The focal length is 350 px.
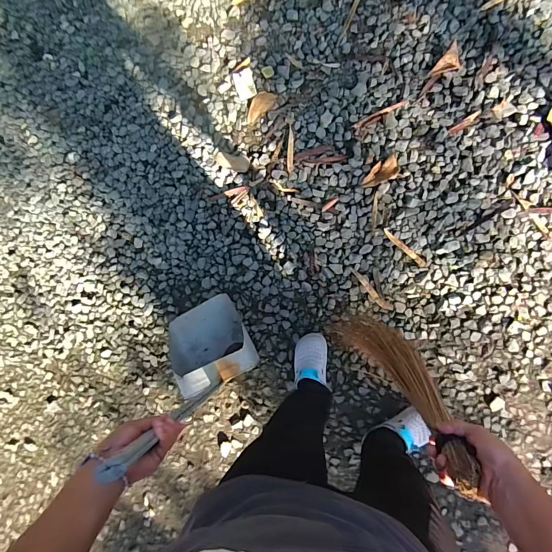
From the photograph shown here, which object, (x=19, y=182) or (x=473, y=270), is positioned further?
(x=19, y=182)

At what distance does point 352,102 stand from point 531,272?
0.811 m

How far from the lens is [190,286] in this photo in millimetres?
1340

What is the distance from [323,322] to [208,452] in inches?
25.97

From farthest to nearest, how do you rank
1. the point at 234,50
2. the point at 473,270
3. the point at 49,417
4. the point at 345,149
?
the point at 49,417, the point at 234,50, the point at 345,149, the point at 473,270

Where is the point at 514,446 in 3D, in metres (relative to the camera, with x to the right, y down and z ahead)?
(0.722, 0.517, 1.064)

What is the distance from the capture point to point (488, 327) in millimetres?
1095

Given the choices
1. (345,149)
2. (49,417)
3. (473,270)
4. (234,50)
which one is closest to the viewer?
(473,270)

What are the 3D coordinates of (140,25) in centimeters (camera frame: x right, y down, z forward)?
(-56.1, -104.0, 145.6)

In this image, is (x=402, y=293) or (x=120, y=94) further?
(x=120, y=94)

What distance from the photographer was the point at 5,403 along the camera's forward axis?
1.568 meters

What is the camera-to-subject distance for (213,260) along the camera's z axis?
1.326 m

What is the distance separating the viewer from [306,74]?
1.290 meters

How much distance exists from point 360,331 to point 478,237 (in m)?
0.480

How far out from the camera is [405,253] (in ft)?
3.825

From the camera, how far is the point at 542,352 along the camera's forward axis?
1060mm

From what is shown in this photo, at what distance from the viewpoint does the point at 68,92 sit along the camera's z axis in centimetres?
152.2

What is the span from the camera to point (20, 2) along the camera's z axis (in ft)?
5.252

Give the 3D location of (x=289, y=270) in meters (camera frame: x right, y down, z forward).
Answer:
(0.048, -0.021, 1.254)

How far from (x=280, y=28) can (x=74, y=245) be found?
1.199 meters

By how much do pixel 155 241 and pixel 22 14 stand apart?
1270 mm

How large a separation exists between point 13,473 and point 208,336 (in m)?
1.128

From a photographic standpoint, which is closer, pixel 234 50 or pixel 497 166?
pixel 497 166
